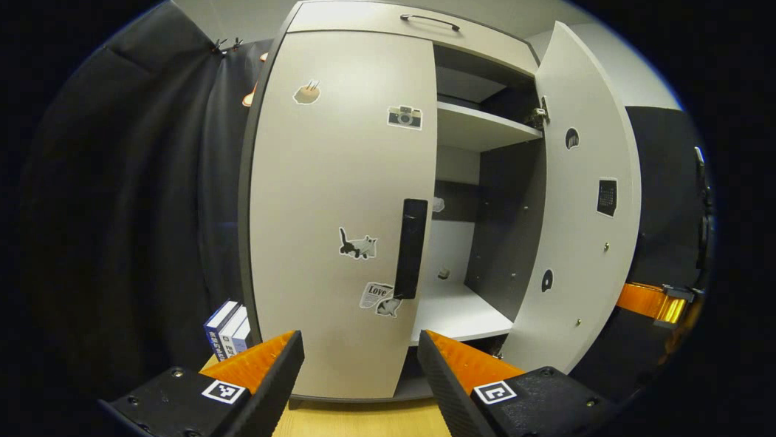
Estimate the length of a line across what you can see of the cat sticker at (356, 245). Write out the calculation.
Actual size ≈ 4.8 cm
Opposite edges: (341, 241), (375, 251)
Size in the image = √((375 − 341)² + (251 − 241)²) = 35 px
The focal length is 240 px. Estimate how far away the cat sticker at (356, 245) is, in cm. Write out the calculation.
Distance from the camera = focal length × actual size / size in the image = 240 × 4.8 / 35 = 32.9 cm
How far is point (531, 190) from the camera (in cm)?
38.0
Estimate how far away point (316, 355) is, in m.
0.347
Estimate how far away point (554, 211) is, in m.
0.309
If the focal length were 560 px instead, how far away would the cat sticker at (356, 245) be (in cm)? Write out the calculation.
Distance from the camera = focal length × actual size / size in the image = 560 × 4.8 / 35 = 76.8 cm
